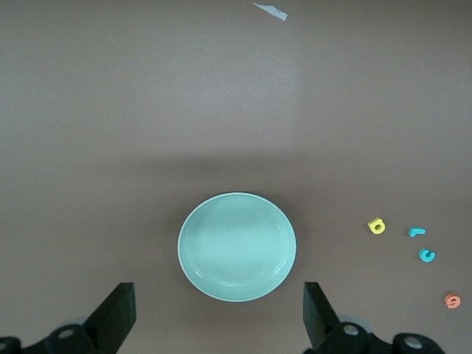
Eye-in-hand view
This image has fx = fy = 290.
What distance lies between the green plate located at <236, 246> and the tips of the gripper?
Approx. 33.9cm

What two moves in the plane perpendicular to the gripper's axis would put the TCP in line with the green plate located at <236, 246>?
Right by 0.6cm, down by 8.3cm

